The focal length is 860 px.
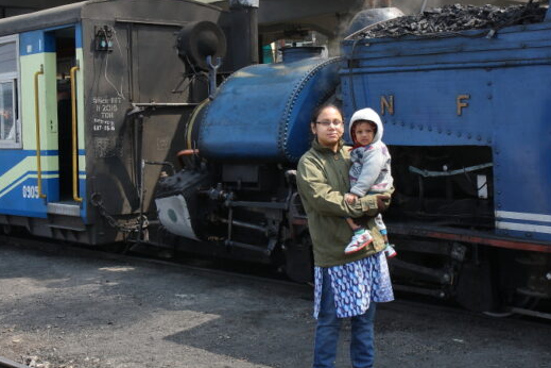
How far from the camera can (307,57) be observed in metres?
8.25

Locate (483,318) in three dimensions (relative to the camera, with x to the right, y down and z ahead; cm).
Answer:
(155, 100, 653)

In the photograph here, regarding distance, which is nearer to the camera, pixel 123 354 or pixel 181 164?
pixel 123 354

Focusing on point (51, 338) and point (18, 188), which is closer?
point (51, 338)

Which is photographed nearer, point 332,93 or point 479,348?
point 479,348

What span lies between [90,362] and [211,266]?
355 cm

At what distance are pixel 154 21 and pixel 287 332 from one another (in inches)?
173

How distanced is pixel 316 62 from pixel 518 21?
2.41m

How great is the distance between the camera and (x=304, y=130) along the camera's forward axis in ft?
24.7

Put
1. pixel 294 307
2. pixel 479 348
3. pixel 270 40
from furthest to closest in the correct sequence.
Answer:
pixel 270 40, pixel 294 307, pixel 479 348

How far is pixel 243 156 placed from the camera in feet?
25.9

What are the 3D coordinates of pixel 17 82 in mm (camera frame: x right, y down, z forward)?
(-2955, -1160, 9656)

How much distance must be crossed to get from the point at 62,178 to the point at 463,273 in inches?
209

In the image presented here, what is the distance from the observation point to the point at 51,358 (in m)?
6.08

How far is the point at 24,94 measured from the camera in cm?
953

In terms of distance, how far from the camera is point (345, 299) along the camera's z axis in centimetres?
477

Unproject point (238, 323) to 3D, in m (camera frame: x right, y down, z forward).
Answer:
(-0.29, 1.09, 6.74)

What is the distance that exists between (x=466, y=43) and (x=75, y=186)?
464 cm

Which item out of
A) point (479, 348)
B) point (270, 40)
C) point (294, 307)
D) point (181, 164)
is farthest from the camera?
point (270, 40)

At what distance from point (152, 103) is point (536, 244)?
16.2 feet

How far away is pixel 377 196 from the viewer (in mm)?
4784

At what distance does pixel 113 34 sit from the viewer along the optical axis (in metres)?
8.99

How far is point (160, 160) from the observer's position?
9.52m
